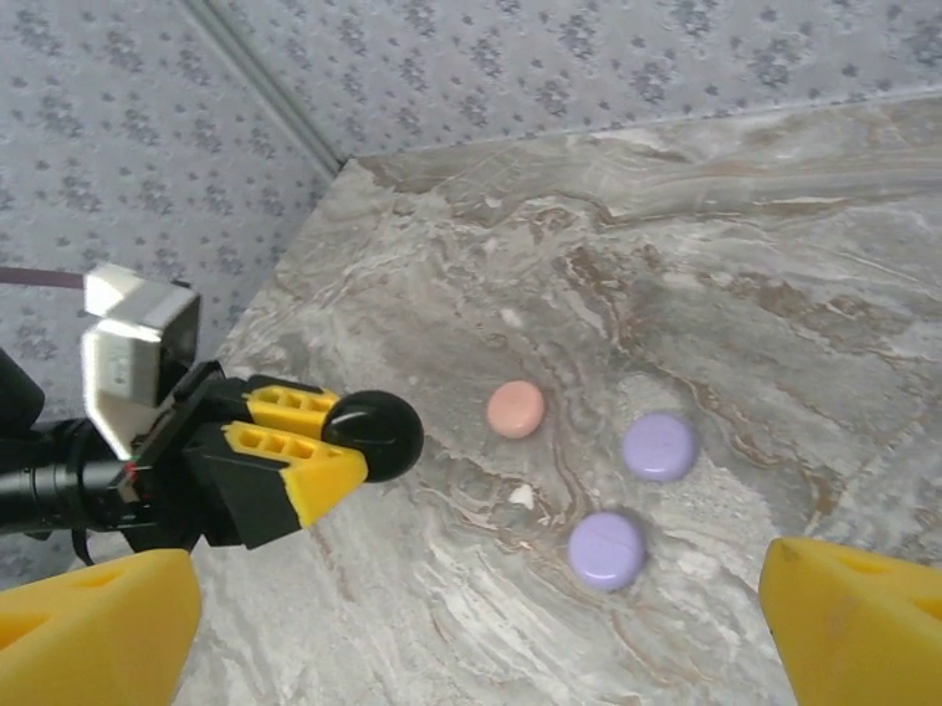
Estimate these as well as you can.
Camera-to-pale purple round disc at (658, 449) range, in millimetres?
388 millimeters
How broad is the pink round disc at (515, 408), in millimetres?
47 millimeters
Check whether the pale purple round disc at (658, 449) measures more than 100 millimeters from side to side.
nope
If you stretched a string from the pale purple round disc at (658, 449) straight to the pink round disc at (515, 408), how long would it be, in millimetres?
121 millimeters
